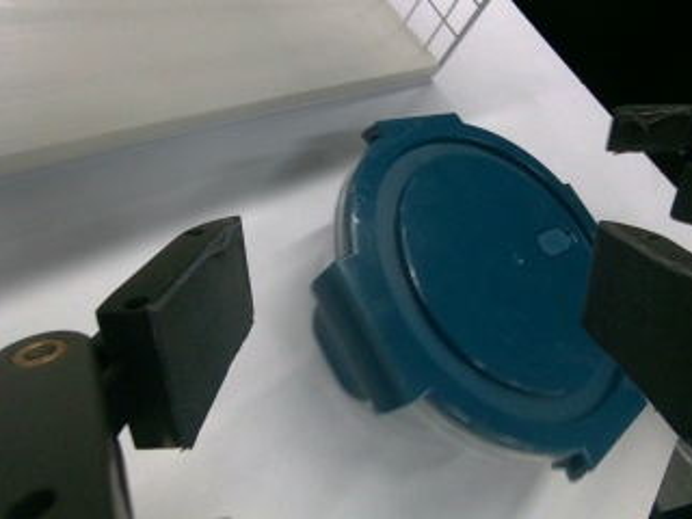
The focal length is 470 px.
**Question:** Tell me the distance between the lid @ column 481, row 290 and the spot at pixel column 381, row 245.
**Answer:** About 4.1 centimetres

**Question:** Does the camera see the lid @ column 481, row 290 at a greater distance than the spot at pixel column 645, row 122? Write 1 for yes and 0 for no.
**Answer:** 0

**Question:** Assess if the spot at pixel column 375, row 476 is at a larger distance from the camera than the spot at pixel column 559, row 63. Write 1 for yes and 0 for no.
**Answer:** 0

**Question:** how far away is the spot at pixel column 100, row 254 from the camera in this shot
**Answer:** About 19.0 centimetres

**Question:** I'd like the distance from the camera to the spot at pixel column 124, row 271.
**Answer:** About 19.0 centimetres

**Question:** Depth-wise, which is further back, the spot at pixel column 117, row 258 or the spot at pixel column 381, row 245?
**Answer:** The spot at pixel column 117, row 258

